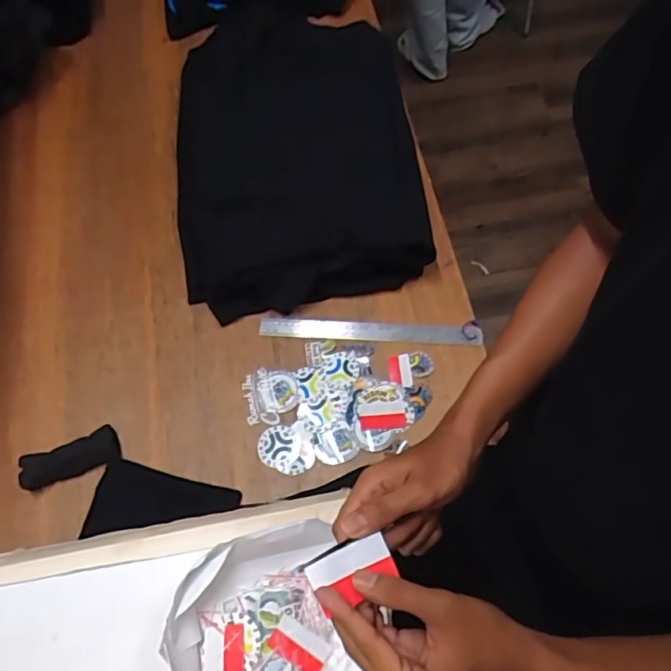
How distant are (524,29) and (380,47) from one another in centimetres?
131.0

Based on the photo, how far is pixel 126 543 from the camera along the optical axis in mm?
553

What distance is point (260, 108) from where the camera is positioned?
1241 millimetres

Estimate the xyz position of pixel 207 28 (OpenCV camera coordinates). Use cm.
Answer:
(-23.5, -56.8, 109.0)

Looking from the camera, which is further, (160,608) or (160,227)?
(160,227)

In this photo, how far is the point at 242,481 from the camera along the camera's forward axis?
2.421ft

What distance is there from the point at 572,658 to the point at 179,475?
0.549 metres

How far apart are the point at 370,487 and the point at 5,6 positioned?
990 millimetres

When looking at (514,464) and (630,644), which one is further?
(514,464)

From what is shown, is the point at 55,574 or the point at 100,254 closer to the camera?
the point at 55,574

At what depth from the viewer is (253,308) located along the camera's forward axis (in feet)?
2.751

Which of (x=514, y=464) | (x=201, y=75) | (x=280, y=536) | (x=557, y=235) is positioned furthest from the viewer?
(x=557, y=235)

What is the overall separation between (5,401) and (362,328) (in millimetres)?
526

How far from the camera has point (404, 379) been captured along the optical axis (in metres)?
0.781

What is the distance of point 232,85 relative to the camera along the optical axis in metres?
1.169

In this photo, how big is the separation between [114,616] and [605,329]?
1.836 ft

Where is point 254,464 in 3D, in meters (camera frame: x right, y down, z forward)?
(-0.110, 0.179, 0.751)

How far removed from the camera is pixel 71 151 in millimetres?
1006

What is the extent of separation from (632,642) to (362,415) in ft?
1.476

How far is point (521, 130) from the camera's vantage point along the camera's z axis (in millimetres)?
2058

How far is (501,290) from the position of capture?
172.3 centimetres

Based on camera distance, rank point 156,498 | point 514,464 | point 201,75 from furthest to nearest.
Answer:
point 201,75 → point 156,498 → point 514,464

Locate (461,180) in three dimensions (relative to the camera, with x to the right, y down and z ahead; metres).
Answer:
(0.443, -0.535, 1.942)
